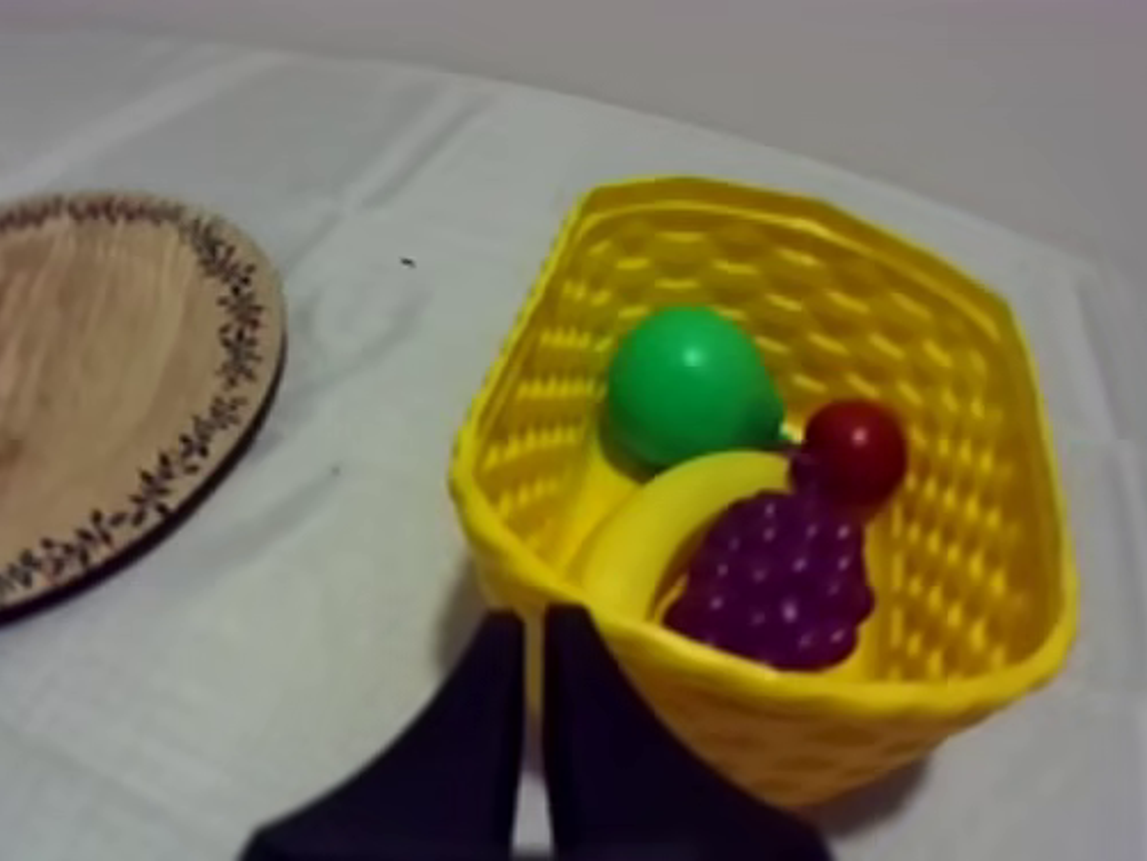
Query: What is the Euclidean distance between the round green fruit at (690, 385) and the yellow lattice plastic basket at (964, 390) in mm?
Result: 115 mm
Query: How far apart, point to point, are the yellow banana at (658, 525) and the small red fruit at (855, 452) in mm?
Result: 97 mm
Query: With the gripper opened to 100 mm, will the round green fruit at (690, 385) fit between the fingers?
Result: yes
